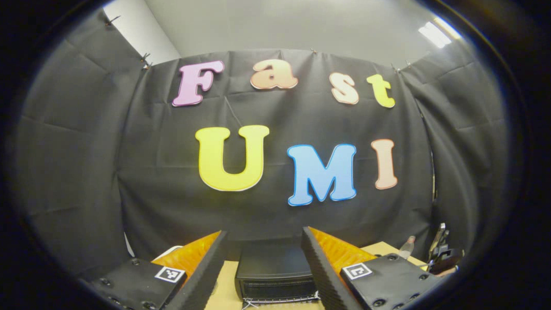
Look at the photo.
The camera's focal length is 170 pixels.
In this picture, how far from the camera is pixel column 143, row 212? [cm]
~61.3 cm
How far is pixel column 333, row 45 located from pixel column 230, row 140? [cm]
~246.0 cm
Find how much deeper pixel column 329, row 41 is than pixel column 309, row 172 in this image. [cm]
~107.9 cm
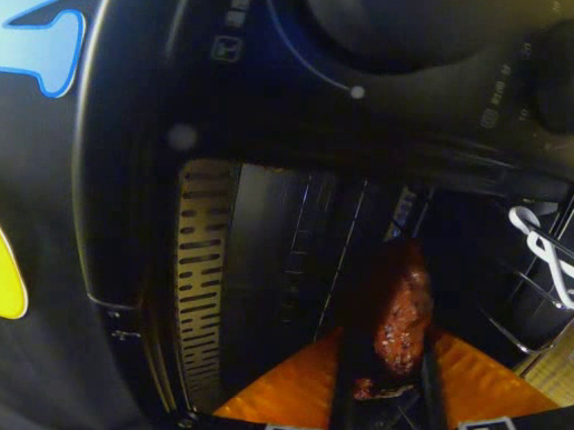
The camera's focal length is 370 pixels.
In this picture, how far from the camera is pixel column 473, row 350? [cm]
~10.4 cm
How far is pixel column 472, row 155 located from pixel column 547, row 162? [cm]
~3.3 cm
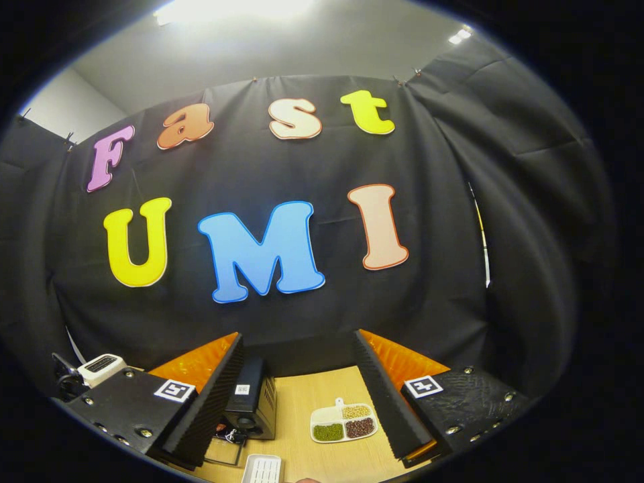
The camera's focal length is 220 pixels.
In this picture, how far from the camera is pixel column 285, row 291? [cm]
~58.6 cm
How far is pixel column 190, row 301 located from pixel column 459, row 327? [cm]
~95.3 cm
